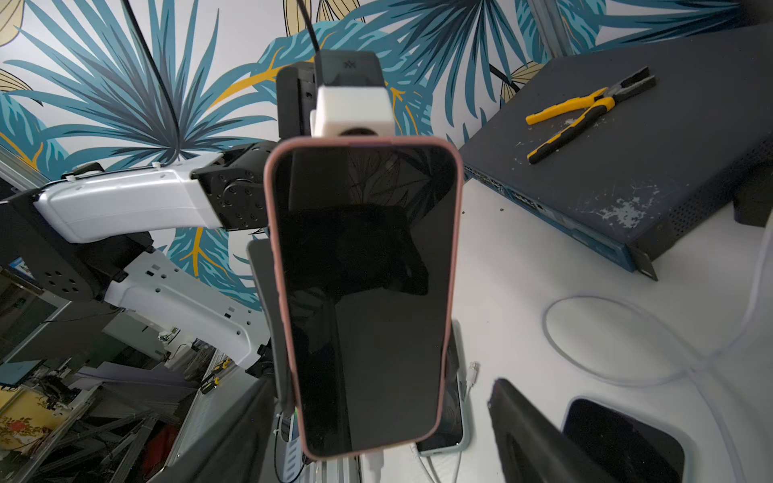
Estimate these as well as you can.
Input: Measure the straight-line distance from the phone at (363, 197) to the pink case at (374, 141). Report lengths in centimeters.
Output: 1.8 centimetres.
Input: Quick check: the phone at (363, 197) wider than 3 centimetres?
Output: Yes.
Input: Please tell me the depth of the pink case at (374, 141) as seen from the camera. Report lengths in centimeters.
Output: 9.4 centimetres.
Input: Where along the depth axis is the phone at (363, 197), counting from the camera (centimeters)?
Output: 10.0 centimetres.
